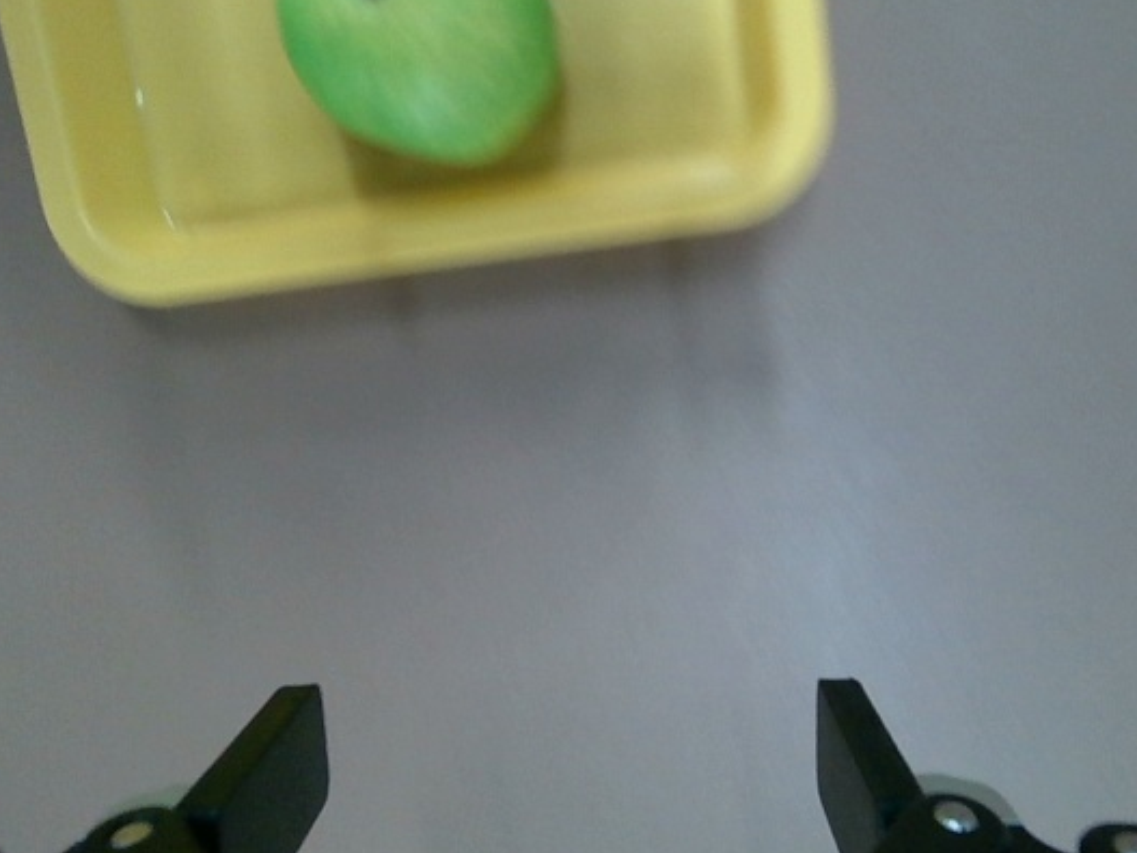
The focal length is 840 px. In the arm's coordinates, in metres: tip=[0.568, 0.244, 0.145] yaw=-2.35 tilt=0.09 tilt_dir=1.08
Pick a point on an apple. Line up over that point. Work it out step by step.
Apple: at (413, 1)
Spot straight below the gripper: (629, 498)
Gap right in the image ~ -0.051 m
Gap up in the image ~ 0.154 m
Image right, in the arm's axes = (cos(yaw), sin(yaw)) = (cos(-2.35), sin(-2.35)) = (-0.703, -0.711)
Image up, in the arm's axes = (-sin(yaw), cos(yaw)) = (0.711, -0.703)
Move = gap right * image right + gap up * image up = -0.051 * (-0.703, -0.711) + 0.154 * (0.711, -0.703) = (0.145, -0.072) m
New position = tip + move = (0.568, 0.244) + (0.145, -0.072) = (0.713, 0.172) m
Length of the move = sqrt(0.145**2 + (-0.072)**2) = 0.162 m
Lined up already (within 0.02 m)? 0.162 >= 0.02, so no
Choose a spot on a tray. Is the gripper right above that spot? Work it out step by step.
Tray: at (197, 182)
Spot straight below the gripper: (629, 498)
Gap right in the image ~ -0.158 m
Gap up in the image ~ 0.117 m
Image right, in the arm's axes = (cos(yaw), sin(yaw)) = (cos(-2.35), sin(-2.35)) = (-0.703, -0.711)
Image up, in the arm's axes = (-sin(yaw), cos(yaw)) = (0.711, -0.703)
Move = gap right * image right + gap up * image up = -0.158 * (-0.703, -0.711) + 0.117 * (0.711, -0.703) = (0.194, 0.030) m
New position = tip + move = (0.568, 0.244) + (0.194, 0.030) = (0.762, 0.274) m
Length of the move = sqrt(0.194**2 + 0.030**2) = 0.196 m
Lined up (within 0.02 m)? 0.196 >= 0.02, so no
